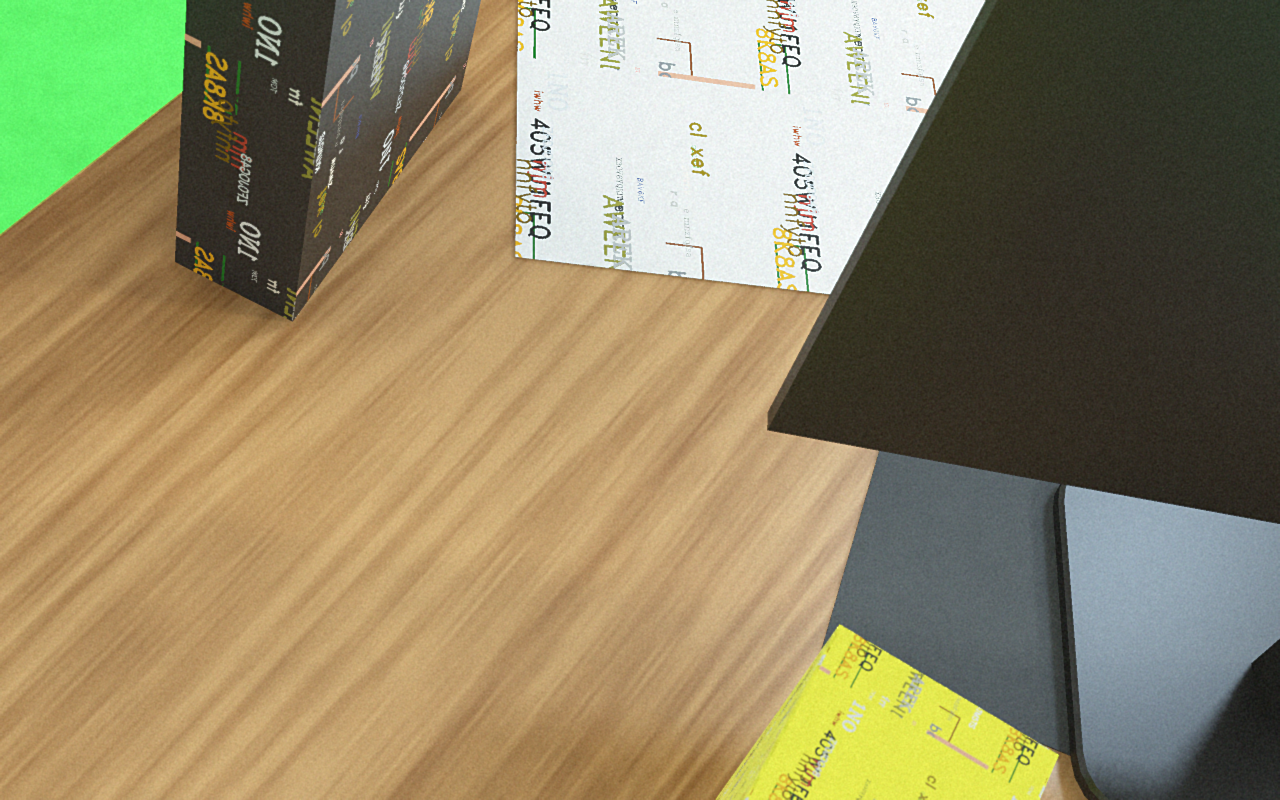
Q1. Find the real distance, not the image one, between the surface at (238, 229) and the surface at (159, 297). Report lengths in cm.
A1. 5.3 cm

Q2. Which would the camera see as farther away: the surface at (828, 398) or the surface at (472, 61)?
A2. The surface at (472, 61)

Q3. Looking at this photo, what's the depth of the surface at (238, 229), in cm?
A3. 76.6 cm

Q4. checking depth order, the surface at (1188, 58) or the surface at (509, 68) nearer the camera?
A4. The surface at (1188, 58)

